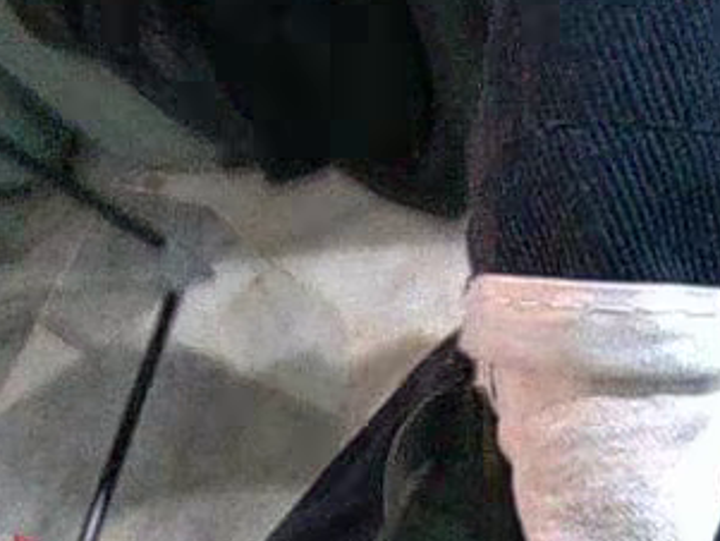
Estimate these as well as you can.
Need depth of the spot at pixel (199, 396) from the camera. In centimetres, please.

About 104.6 cm

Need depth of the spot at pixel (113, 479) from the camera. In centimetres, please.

About 104.1 cm

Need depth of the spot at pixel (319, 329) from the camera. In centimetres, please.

About 103.3 cm

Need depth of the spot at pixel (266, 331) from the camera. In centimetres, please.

About 105.9 cm

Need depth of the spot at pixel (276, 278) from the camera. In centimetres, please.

About 109.4 cm

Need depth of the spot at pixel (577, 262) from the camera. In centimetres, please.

About 6.1 cm

